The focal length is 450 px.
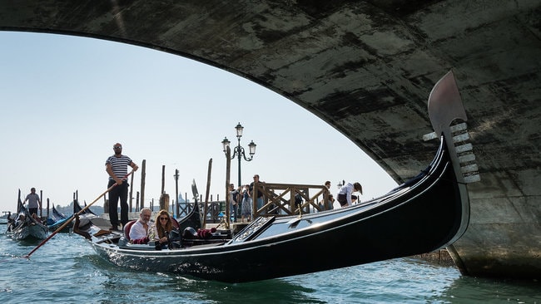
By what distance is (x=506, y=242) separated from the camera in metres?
5.27

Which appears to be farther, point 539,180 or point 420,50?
point 539,180

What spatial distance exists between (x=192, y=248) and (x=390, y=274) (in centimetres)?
285

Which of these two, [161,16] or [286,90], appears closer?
[161,16]

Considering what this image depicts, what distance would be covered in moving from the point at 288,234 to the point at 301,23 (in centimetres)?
182

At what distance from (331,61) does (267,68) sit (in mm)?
659

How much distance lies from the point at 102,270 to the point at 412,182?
16.4ft

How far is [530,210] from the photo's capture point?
4738mm

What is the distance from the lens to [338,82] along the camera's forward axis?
4.48 m

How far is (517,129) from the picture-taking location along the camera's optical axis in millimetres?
4207

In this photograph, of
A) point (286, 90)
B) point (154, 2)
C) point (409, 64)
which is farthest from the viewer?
point (286, 90)

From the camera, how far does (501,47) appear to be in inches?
134

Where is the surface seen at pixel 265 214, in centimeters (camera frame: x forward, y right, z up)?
(904, -11, -125)

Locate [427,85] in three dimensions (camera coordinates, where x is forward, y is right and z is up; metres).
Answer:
(4.18, 1.44, 0.62)

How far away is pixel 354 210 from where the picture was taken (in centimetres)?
379

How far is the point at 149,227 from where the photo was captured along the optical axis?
664 cm

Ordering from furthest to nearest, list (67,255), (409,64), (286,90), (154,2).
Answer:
(67,255), (286,90), (409,64), (154,2)

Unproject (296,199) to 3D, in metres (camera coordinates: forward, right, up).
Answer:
(9.72, 0.56, -1.02)

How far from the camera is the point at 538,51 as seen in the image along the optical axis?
3346mm

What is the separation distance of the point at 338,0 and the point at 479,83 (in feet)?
5.07

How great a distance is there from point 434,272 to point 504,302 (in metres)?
2.37

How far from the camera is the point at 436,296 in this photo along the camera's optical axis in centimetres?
477

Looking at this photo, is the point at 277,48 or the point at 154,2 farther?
the point at 277,48
